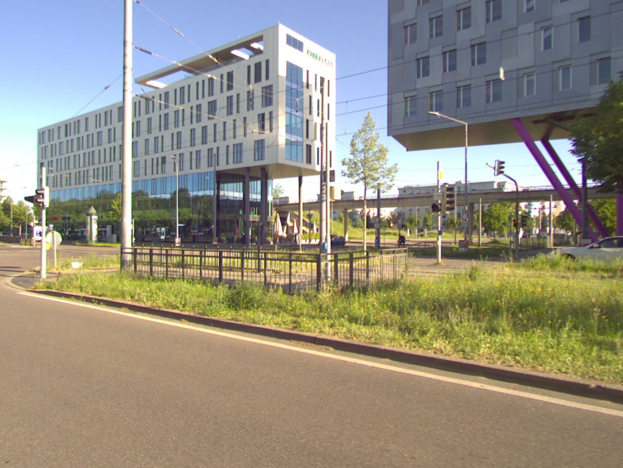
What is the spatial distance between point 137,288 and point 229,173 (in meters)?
59.4

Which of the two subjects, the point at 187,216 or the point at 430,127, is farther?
the point at 187,216

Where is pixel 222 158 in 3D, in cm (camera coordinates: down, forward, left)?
(-1073, 6518, 1301)

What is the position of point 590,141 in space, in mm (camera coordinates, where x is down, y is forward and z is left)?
(-5258, 28296, -16156)

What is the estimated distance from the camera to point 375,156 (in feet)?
75.3

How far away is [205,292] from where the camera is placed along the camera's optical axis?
380 inches

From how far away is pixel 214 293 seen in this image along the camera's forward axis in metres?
9.47

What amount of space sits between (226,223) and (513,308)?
62.9 m

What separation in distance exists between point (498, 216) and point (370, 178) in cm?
5914

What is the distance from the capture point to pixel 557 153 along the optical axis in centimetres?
5313

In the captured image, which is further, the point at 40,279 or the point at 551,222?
the point at 551,222

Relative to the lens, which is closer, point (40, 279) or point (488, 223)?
point (40, 279)

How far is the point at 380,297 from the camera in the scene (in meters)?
9.14

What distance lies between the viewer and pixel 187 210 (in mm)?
69577

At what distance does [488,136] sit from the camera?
2020 inches

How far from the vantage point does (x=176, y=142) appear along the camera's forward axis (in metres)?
71.5

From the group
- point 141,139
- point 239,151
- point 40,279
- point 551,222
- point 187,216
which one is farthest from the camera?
point 141,139

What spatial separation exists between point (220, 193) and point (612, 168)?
50.5 m

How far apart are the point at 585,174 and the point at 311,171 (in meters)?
38.9

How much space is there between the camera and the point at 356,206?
254 feet

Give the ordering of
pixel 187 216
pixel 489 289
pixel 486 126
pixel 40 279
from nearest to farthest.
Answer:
pixel 489 289
pixel 40 279
pixel 486 126
pixel 187 216

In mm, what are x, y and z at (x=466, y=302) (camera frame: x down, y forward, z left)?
(1114, 8030, -2590)

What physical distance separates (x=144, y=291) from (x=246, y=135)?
5554 cm
